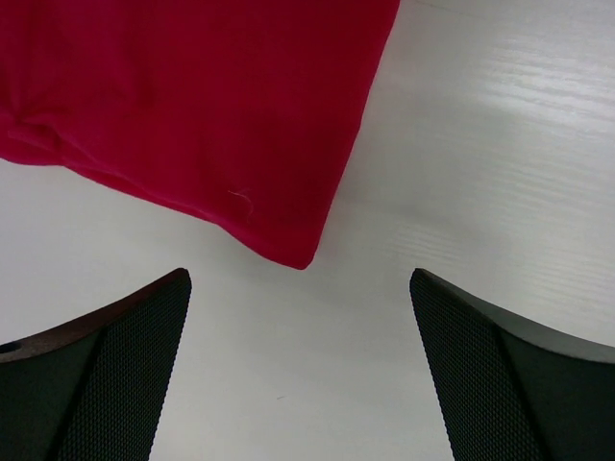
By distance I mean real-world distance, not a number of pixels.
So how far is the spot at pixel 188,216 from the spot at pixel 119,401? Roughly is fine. 13 cm.
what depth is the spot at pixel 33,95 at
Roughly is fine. 19 cm.
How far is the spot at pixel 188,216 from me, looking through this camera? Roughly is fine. 22 cm.
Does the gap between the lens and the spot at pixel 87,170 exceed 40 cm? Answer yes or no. No.
